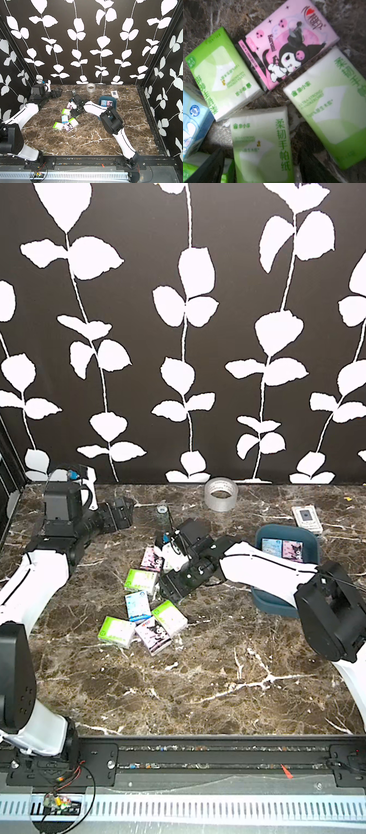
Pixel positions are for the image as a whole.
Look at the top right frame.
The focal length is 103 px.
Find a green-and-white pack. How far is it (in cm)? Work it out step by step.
Position in the image: (261, 139)
Edges: (233, 150), (290, 143)
Size in pixels = √((290 - 233)² + (150 - 143)²) = 57 px
Physical size ≈ 5.1 cm
Depth = focal length × physical size / size in pixels = 103 × 5.1 / 57 = 9.2 cm
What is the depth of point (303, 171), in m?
0.086
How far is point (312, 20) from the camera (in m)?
0.083
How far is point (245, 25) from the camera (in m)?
0.124
